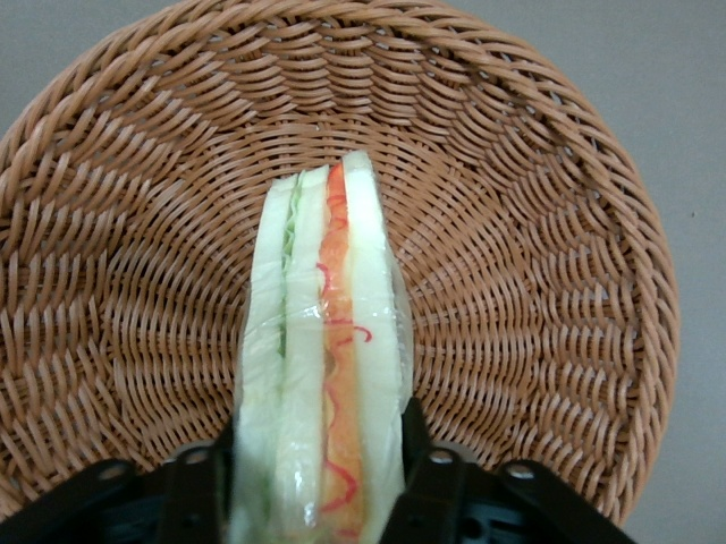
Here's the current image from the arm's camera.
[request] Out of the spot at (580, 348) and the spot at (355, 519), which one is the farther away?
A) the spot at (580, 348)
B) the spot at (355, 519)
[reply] A
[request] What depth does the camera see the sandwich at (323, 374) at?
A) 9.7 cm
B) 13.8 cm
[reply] B
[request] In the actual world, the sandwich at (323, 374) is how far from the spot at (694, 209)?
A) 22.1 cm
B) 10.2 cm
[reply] A
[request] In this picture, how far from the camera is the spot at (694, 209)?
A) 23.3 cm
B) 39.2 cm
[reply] A
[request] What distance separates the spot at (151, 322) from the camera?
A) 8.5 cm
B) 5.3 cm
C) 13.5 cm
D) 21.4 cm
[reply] D
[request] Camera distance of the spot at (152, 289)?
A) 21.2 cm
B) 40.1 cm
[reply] A
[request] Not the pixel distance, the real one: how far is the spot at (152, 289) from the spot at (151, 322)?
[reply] 1.6 cm
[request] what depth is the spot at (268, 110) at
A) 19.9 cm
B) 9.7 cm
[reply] A
